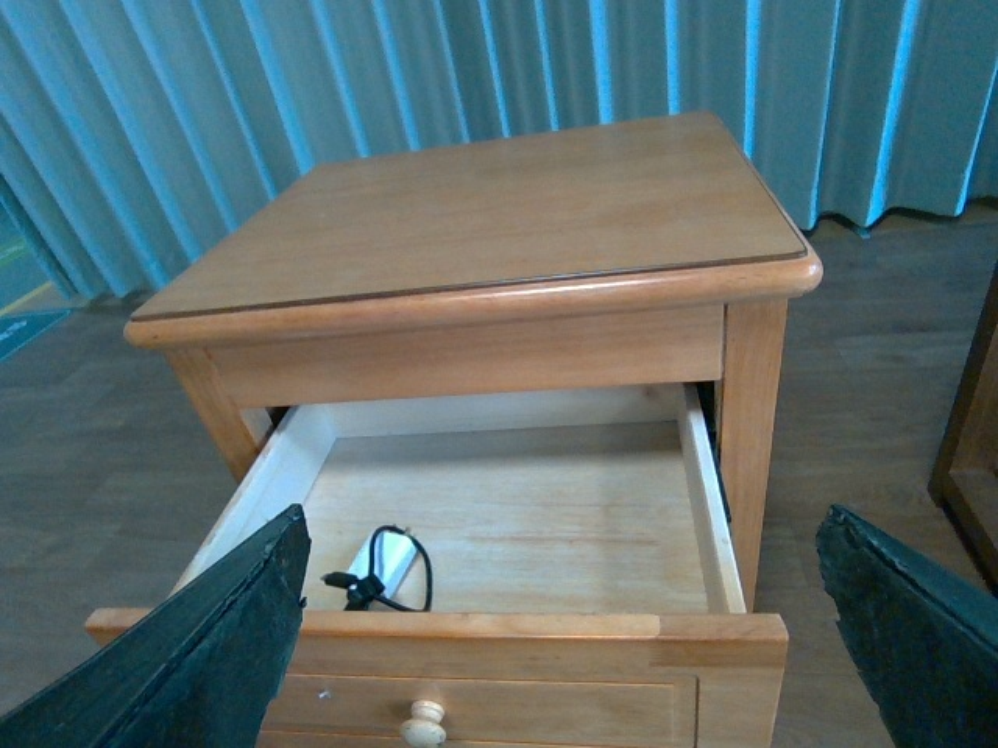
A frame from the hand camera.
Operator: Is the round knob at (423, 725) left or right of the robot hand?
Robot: That's left.
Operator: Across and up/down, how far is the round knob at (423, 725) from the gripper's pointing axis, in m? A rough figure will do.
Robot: Shift 0.05 metres left and 0.25 metres down.
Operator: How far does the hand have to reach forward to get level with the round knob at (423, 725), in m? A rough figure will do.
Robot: It's 0.11 metres.
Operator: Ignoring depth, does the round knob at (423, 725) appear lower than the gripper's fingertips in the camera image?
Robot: Yes.
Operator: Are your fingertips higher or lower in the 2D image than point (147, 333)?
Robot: In the 2D image, the fingertips appear lower than point (147, 333).
